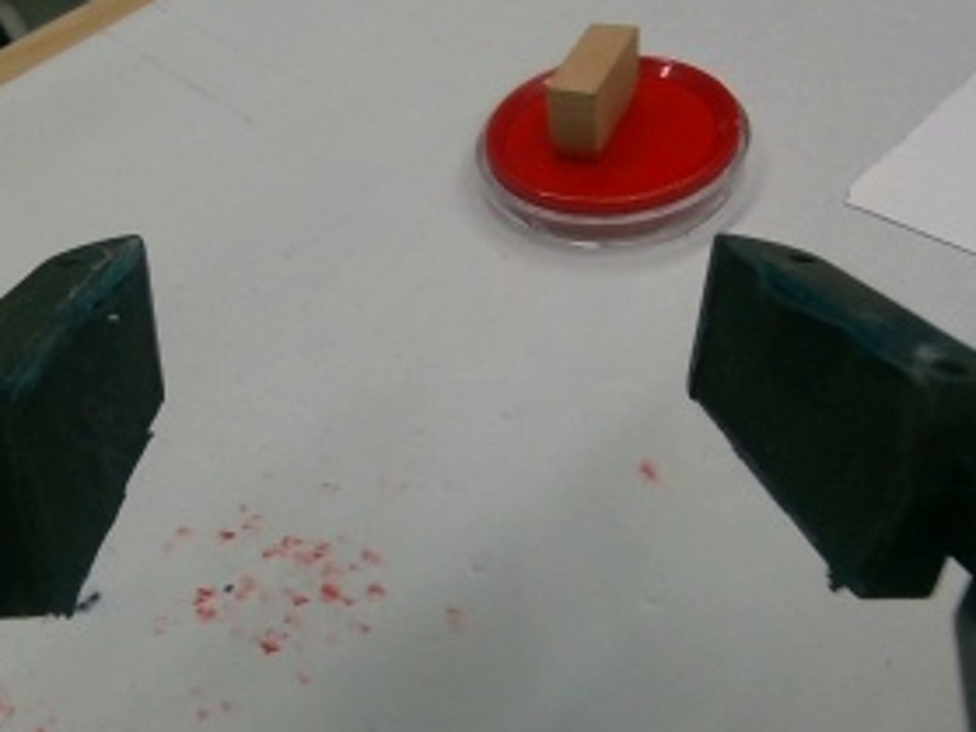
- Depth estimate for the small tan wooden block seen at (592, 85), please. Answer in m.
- 0.205 m
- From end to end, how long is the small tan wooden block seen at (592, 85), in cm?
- 4.0 cm
